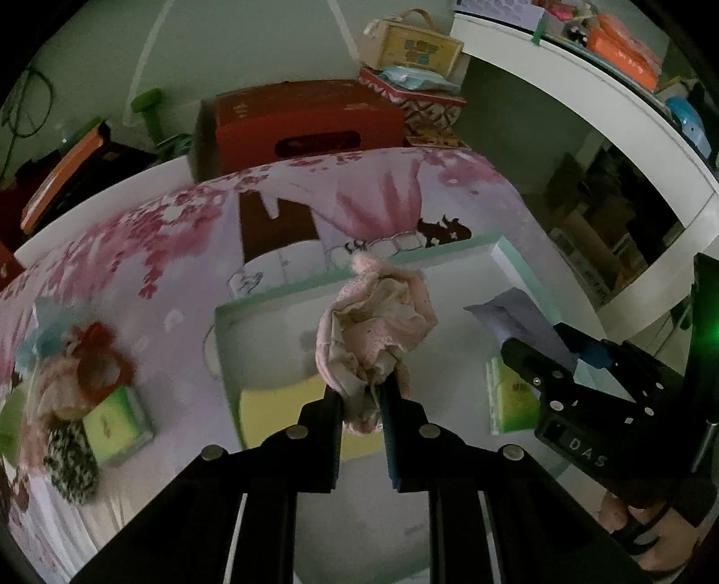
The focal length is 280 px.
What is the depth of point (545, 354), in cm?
14.9
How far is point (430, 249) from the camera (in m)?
0.241
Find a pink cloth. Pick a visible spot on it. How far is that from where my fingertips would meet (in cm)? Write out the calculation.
Where the fingertips would meet: pixel (357, 381), depth: about 13.1 cm
Pink cloth: pixel (368, 331), depth: about 10.6 cm
Forward = object depth - fingertip depth = 10.6 - 13.1 = -2.5 cm
Right of the fingertips: about 0.4 cm
Down from the fingertips: about -2.6 cm
Straight-line distance = sqrt(forward^2 + right^2 + down^2) = sqrt((-2.5)^2 + 0.4^2 + (-2.6)^2) = 3.6 cm
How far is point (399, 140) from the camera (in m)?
0.446
